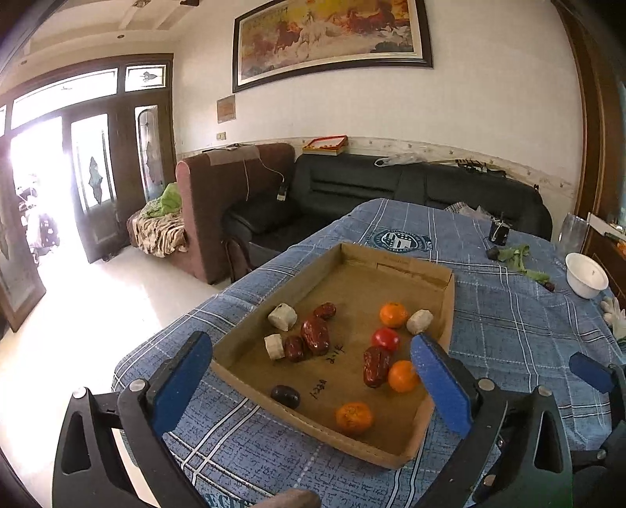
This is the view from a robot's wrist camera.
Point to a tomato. (386, 339)
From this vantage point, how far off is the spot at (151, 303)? Roughly 144 cm.
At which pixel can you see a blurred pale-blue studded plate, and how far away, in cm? Can't see any blurred pale-blue studded plate.
